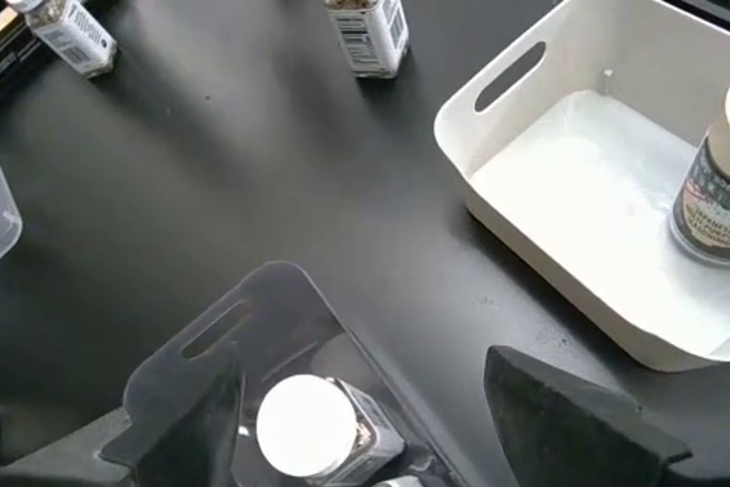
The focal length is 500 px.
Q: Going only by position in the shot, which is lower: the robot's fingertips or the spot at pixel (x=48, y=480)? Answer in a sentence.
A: In the shot, the spot at pixel (x=48, y=480) appears lower than the robot's fingertips.
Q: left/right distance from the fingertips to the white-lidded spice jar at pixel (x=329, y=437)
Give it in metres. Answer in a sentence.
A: The off-center distance of the white-lidded spice jar at pixel (x=329, y=437) from the gripper centerline is 0.006 metres to the left.
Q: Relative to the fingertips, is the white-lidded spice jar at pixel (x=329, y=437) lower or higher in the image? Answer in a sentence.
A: The white-lidded spice jar at pixel (x=329, y=437) is lower in the image.
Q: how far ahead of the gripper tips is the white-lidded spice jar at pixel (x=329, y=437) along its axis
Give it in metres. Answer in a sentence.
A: Counting only the direction the gripper points, the white-lidded spice jar at pixel (x=329, y=437) is ahead of the jaw tips by 0.083 metres.
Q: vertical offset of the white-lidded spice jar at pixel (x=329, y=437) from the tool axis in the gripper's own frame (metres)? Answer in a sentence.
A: The up/down move of the end effector in its own frame that lines it up with the white-lidded spice jar at pixel (x=329, y=437) is 0.087 metres down.
